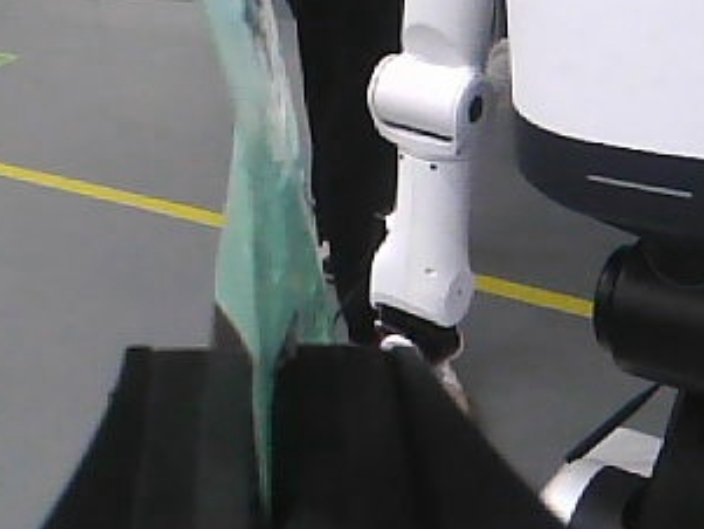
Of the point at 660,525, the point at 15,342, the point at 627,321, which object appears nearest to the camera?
the point at 627,321

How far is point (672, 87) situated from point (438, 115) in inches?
9.97

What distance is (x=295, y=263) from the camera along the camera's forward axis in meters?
0.12

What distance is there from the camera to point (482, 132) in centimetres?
100.4

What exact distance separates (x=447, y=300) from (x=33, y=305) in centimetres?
152.0

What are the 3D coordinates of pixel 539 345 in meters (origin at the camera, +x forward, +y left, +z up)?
(2.117, -0.330, -0.139)

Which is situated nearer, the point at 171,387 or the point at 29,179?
the point at 171,387

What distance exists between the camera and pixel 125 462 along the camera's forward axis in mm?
92

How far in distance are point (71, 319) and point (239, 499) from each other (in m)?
2.32

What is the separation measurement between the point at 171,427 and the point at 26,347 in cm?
224.8

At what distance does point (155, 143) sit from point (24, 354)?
3.431ft

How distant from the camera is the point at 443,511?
0.288 ft

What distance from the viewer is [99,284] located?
96.98 inches

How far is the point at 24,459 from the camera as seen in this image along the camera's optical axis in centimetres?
193.7

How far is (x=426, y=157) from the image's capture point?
3.361 feet

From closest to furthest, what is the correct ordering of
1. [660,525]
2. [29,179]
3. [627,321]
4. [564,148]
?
[564,148], [627,321], [660,525], [29,179]

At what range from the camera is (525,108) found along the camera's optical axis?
86.0 centimetres

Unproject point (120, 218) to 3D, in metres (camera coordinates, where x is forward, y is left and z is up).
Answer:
(2.754, 0.556, 0.108)

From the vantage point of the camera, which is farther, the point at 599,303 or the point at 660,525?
the point at 660,525

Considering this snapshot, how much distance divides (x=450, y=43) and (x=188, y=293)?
149.2cm

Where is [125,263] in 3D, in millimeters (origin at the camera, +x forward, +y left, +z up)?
(2541, 500, 1)

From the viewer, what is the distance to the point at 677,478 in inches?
43.33

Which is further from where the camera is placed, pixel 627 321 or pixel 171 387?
pixel 627 321
